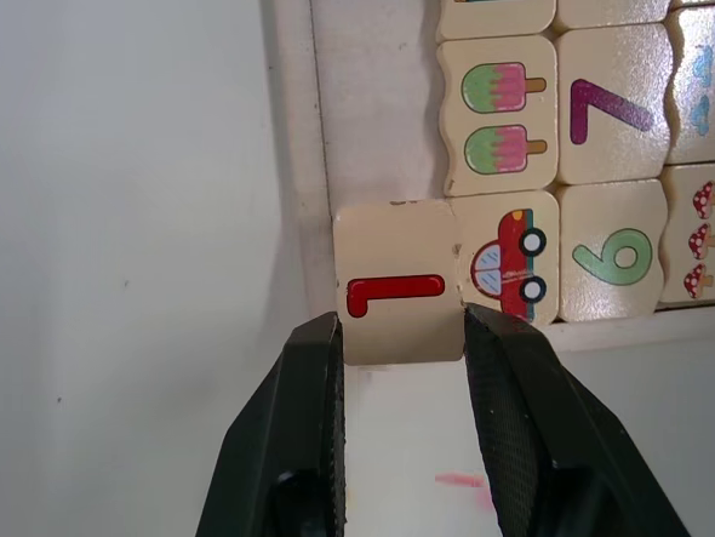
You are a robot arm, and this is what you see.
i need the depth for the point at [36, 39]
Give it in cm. 10.5
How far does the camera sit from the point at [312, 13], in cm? 10.7
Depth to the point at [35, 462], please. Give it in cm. 12.5
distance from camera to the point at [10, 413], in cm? 12.2
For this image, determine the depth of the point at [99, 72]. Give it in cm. 10.7
